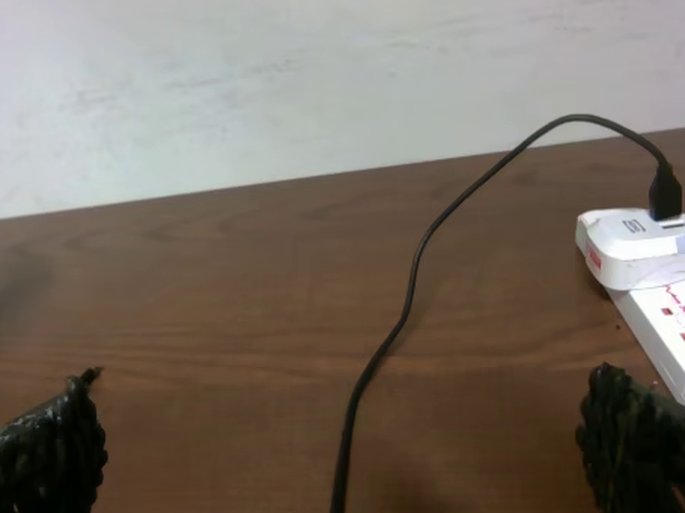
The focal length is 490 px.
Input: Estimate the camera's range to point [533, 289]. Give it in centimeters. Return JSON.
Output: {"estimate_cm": 37.0}
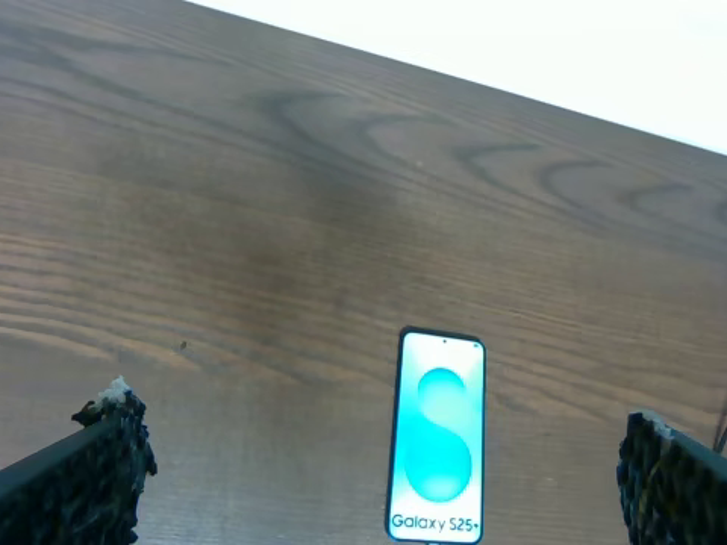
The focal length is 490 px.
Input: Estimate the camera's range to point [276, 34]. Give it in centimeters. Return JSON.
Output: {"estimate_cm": 50.2}
